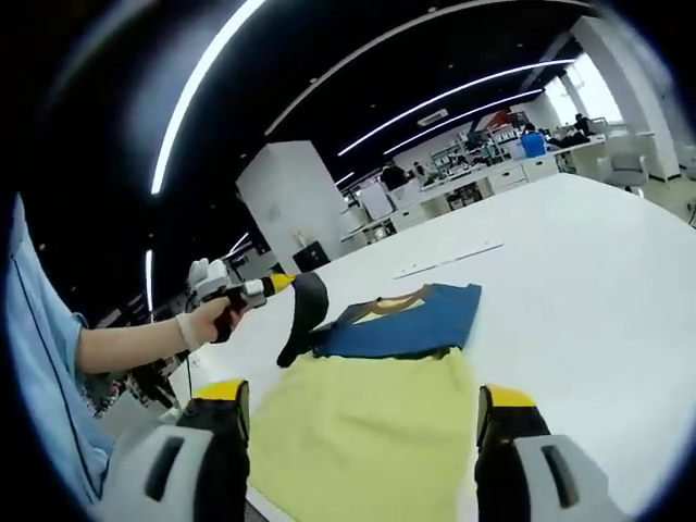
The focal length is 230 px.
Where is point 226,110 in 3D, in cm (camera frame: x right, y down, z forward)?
(-154.5, -195.4, 177.8)

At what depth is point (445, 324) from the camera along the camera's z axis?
0.991 feet

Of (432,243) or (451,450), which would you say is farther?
(432,243)

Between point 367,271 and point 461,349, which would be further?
point 367,271

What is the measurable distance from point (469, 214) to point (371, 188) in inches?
73.17

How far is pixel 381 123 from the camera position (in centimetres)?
411.9

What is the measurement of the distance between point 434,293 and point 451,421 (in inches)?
10.29

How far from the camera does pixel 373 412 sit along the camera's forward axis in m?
0.23

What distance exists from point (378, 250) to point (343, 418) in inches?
33.44

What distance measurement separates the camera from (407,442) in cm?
17.1

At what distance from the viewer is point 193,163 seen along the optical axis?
2.18 metres

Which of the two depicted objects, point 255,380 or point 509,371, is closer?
point 509,371

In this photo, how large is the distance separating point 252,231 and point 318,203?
130.8 cm

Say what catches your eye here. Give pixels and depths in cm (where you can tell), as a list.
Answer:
- dark grey sleeve (302,315): 38.7 cm
- white tabletop (576,272)
- yellow-and-blue cloth garment (381,408): 22.9 cm

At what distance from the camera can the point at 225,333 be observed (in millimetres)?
328

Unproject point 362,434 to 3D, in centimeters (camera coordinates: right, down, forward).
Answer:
(0.3, 16.6, 20.4)

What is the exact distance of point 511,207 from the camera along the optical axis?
0.61m

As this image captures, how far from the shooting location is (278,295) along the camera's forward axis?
137.8 cm
